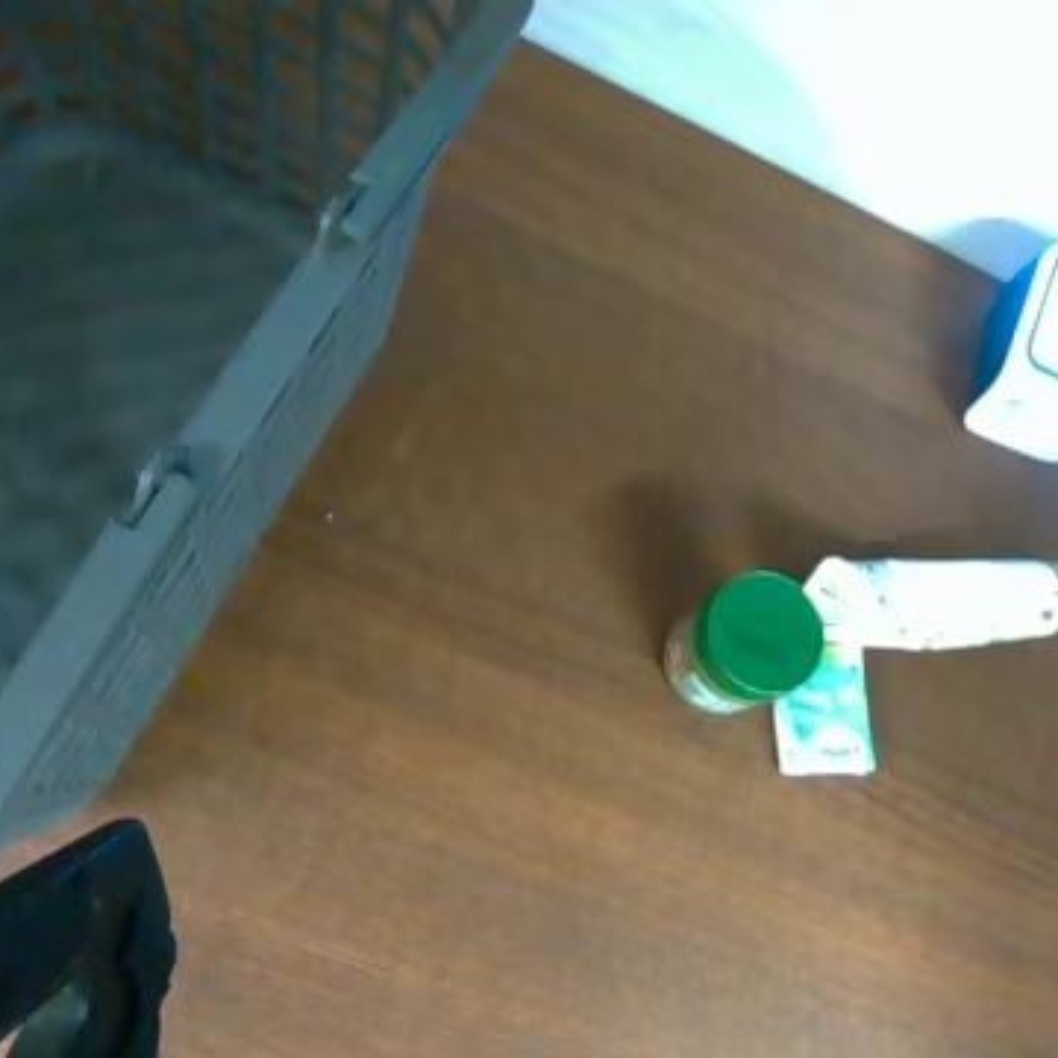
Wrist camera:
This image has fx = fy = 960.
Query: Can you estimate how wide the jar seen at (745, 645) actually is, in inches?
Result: 2.4
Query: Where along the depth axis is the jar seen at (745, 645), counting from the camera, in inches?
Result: 19.7
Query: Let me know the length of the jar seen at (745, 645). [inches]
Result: 3.7
